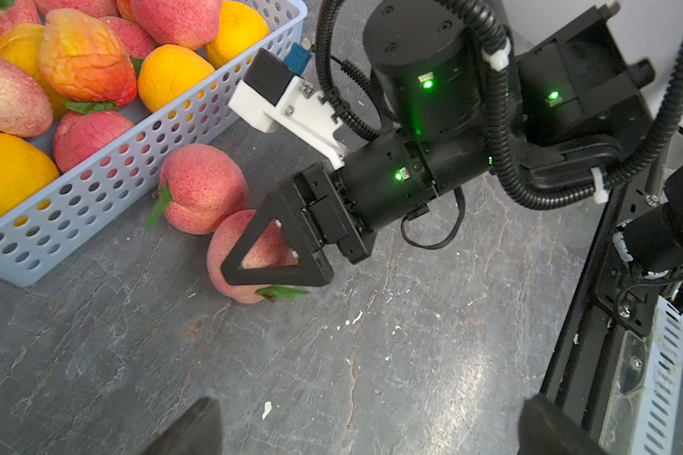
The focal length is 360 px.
From the camera's view, compared with the pink-red peach located at column 203, row 176, is the pink peach located at column 89, row 132 right or left?

left

In this gripper-camera shot, is the basket located at column 21, row 246 positioned within 20 centimetres of the fingertips, measured point to point? (yes/no)

no

In the photo, compared with the pink-red peach located at column 203, row 176, is the basket located at column 21, row 246 down or up?

down

